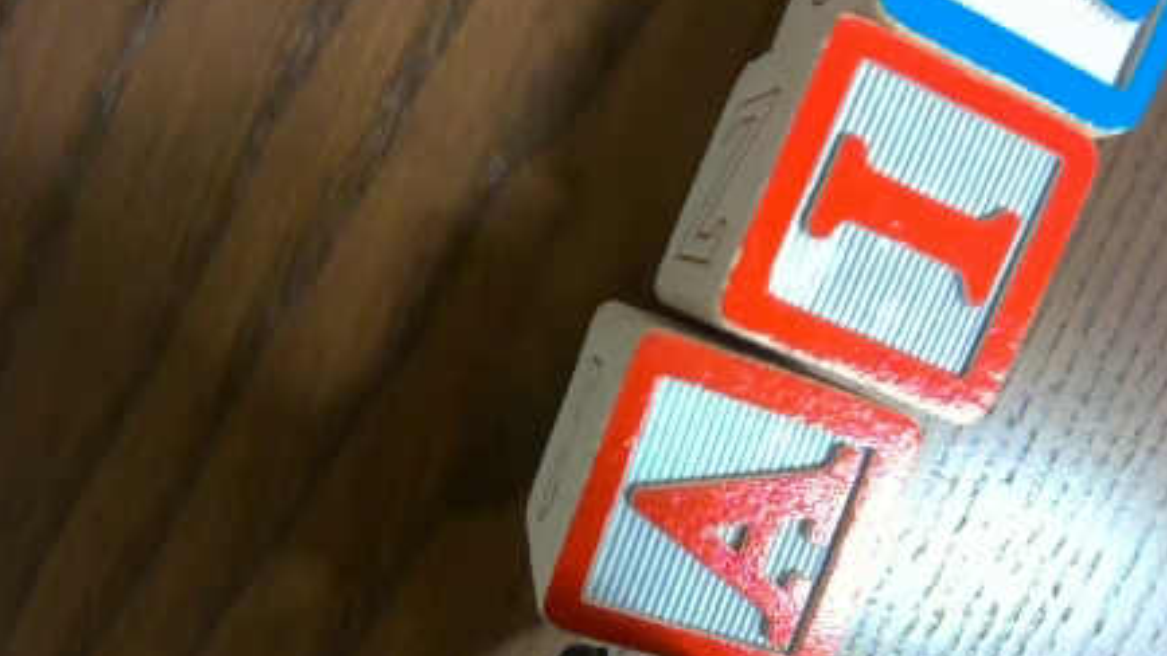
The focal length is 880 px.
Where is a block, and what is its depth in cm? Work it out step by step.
Position in the image: (721, 466)
Edge pixels: (661, 655), (767, 365)
Apparent size = sqrt((767 - 661)^2 + (655 - 365)^2) = 309 px
True size: about 3.0 cm
Distance from the camera = focal length * true size / apparent size = 880 * 3.0 / 309 = 8.5 cm
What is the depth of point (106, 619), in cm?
10.5
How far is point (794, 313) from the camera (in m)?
0.08
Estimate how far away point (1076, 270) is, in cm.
11.7
